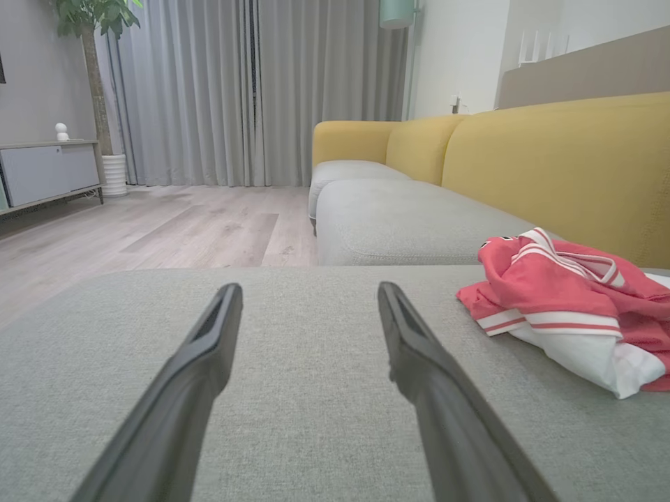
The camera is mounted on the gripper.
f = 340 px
At which pixel can you see a potted plant, and how far away, in m? If something is missing from the image, reply 'null'.
[113, 174], 2.87 metres
Where in the image can you see a sofa? If something is missing from the image, reply 'null'.
[594, 167]
